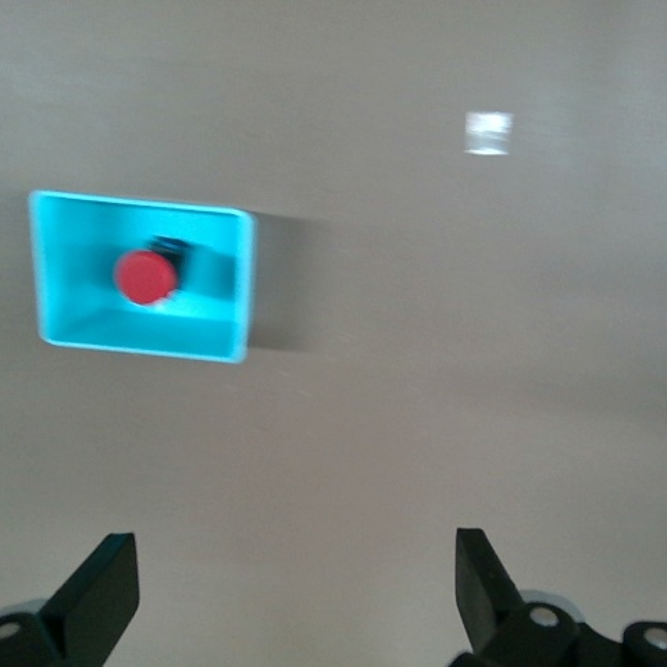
If we cropped this photo down to only its left half, would the red button seen at x=145, y=277 still be in it?
A. no
B. yes

B

For a person standing where the camera is and facing the same way, which hand, left or right, is farther from the blue bin seen at x=84, y=232?
A. left
B. right

B

